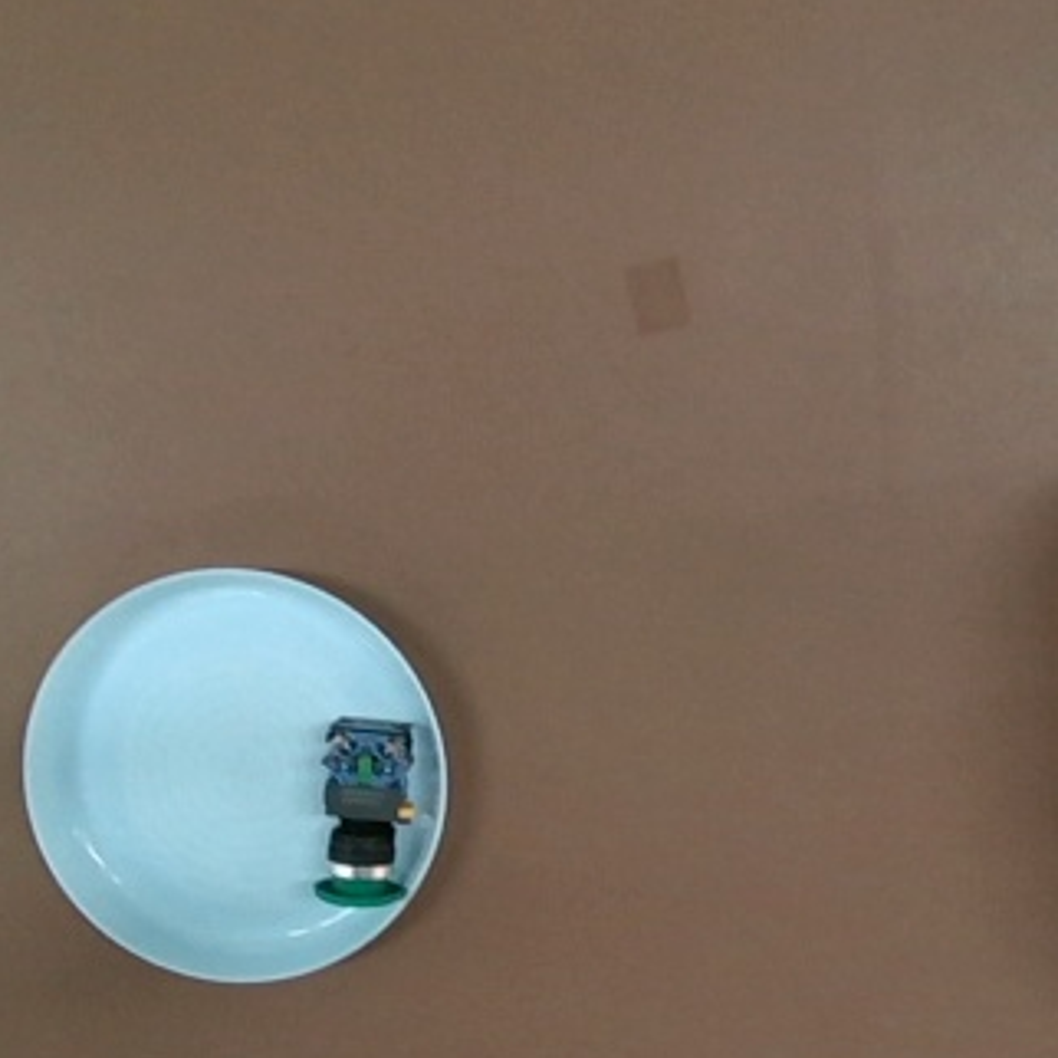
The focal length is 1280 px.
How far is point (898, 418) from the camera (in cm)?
54.9
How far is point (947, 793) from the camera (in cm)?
57.0
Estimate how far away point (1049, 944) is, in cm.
57.9
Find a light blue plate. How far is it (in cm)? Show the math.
Location: (188, 704)
Edges: (24, 775), (445, 775)
Size in pixels = 445 − 24 = 421 px
Physical size ≈ 18.5 cm
Depth = focal length × physical size / size in pixels = 1280 × 18.5 / 421 = 56.2 cm
